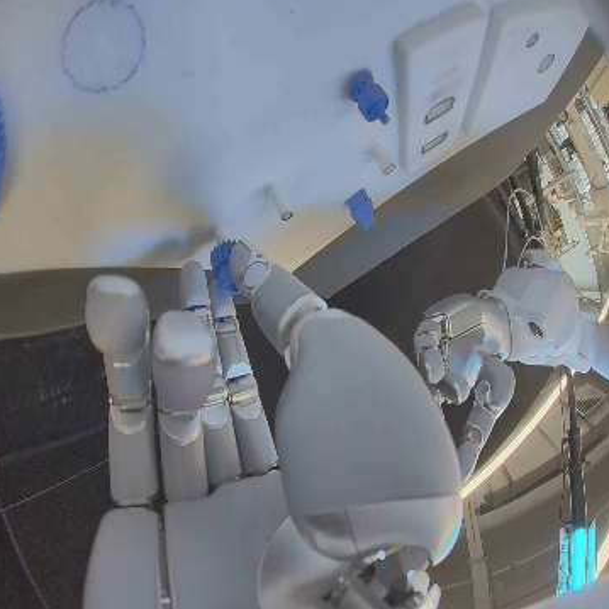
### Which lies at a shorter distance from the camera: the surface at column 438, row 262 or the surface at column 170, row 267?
The closer one is the surface at column 170, row 267.

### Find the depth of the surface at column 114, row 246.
The depth is 0.091 m.

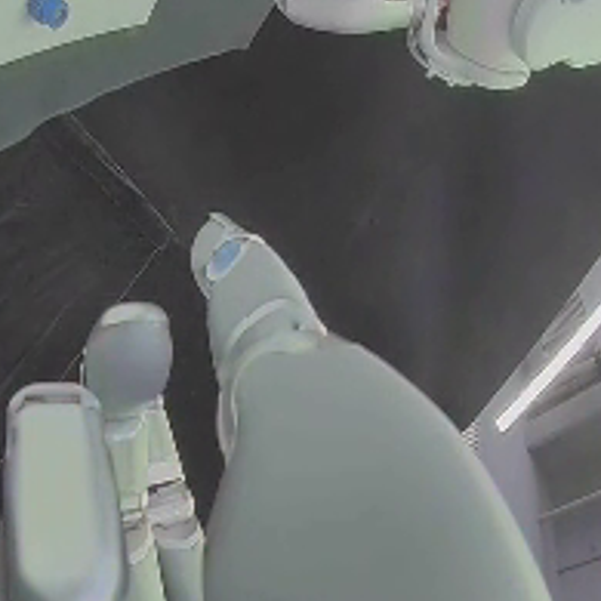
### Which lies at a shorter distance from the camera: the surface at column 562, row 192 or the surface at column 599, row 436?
The closer one is the surface at column 562, row 192.

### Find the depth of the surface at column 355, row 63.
The depth is 0.915 m.

